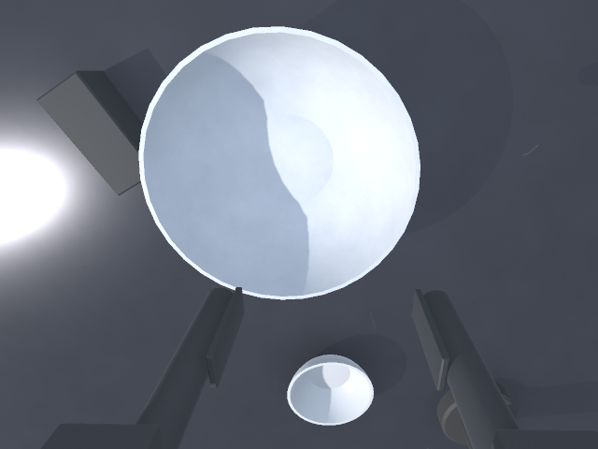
What's the camera's distance to the bowl @ (279, 163), in cm? A rough figure will do.
Answer: Approximately 31 cm.
How far away does the block @ (98, 125) sit from the point where this was shot, in cm? A rough figure will do.
Answer: Approximately 27 cm.
Do you think pixel (69, 24) or pixel (419, 383) is closer to the camera?
Answer: Pixel (69, 24).
